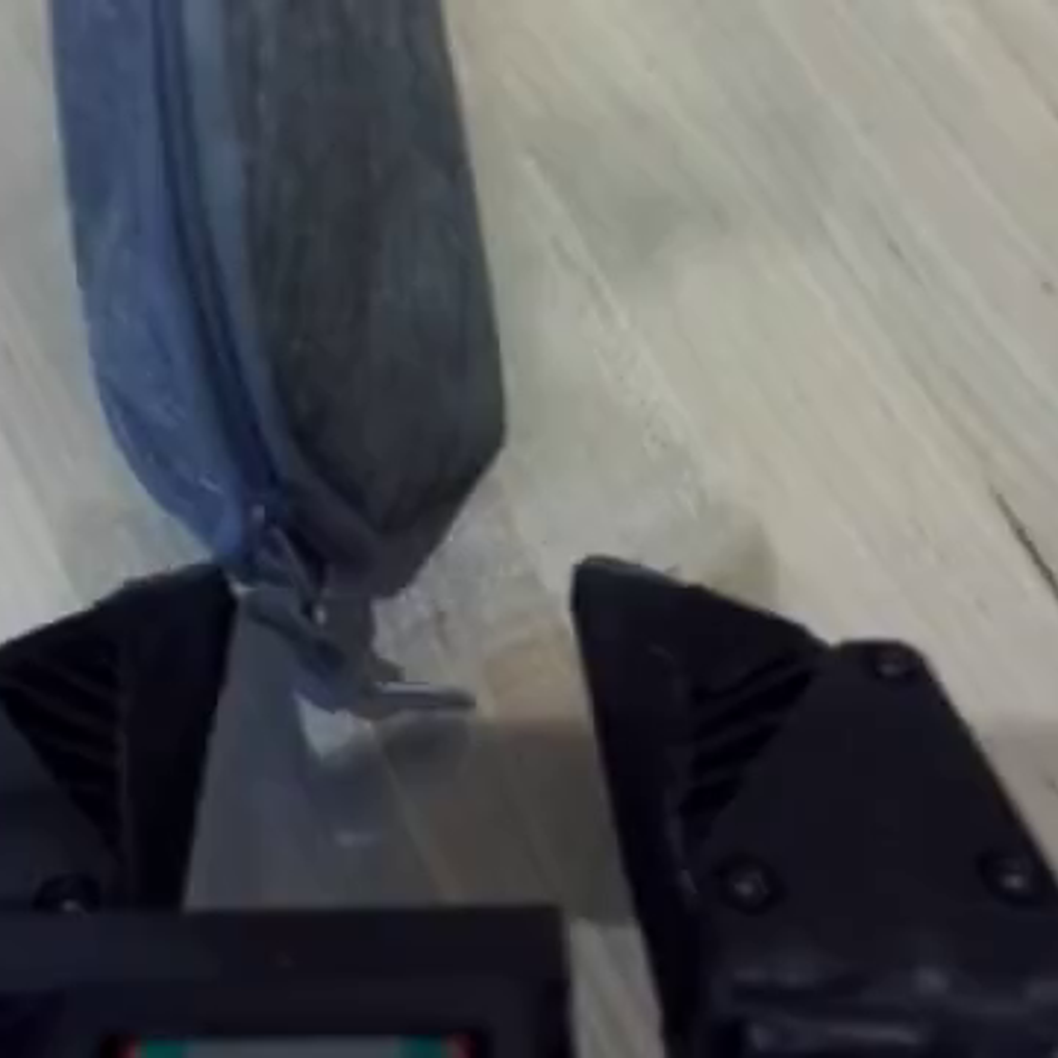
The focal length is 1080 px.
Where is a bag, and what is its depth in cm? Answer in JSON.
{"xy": [280, 254], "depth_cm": 15.8}
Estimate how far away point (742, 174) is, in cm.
24.0
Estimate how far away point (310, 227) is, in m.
0.163
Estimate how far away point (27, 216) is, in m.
0.256
